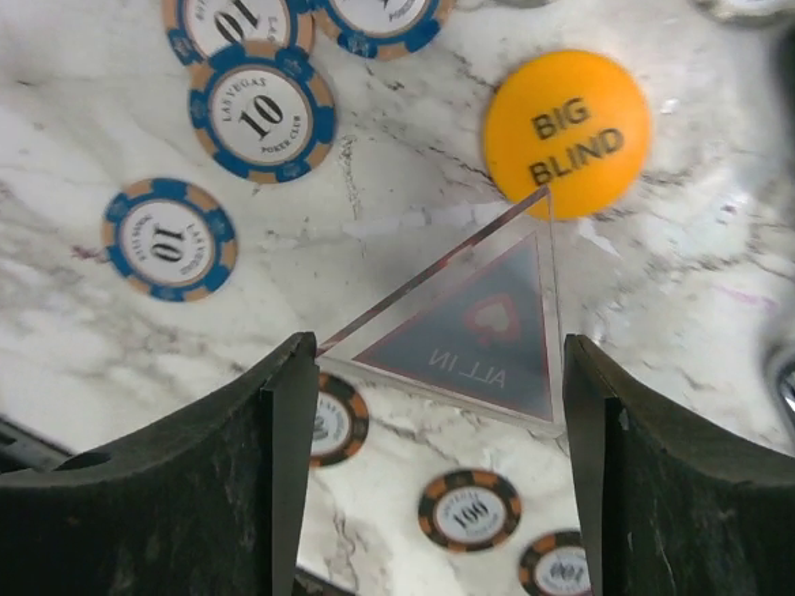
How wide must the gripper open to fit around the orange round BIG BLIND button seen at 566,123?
0.049 meters
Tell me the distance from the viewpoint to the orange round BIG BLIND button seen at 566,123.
0.170 meters
